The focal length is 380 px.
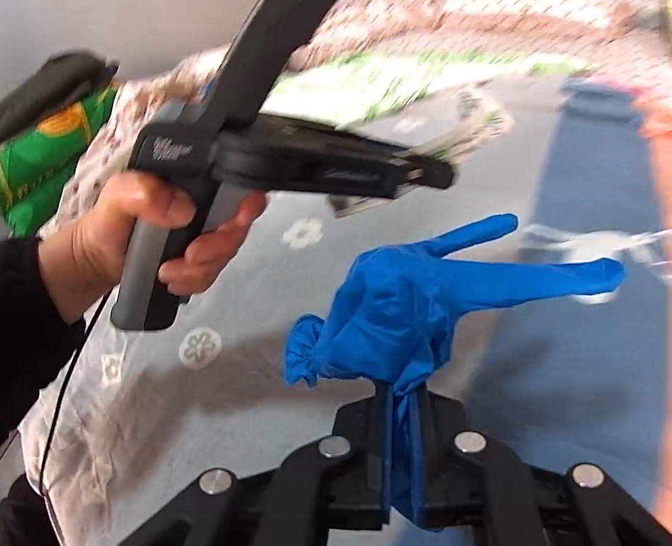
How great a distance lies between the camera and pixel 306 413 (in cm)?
24.2

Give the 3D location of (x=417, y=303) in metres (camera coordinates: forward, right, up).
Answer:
(0.115, 0.025, -0.009)

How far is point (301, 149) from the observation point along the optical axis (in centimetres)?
15.2

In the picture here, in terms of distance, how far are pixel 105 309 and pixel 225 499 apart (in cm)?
42.9

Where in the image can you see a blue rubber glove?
(400, 301)

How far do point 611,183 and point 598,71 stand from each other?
69.1cm

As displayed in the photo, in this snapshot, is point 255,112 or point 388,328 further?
point 255,112

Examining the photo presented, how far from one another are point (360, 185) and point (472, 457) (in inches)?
4.99

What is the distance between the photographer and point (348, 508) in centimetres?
6.7

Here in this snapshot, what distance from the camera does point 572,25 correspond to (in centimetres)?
96.9

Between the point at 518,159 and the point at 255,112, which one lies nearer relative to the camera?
the point at 255,112

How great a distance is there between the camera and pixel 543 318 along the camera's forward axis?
0.760 ft

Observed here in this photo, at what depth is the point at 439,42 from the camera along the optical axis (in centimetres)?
117.0

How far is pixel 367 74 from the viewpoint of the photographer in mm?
756

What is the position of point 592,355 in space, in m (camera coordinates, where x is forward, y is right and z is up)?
(0.196, 0.160, -0.053)

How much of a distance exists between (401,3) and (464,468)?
6.198 ft

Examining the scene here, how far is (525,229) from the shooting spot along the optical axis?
0.30 m

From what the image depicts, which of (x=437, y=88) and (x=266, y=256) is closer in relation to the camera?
(x=266, y=256)
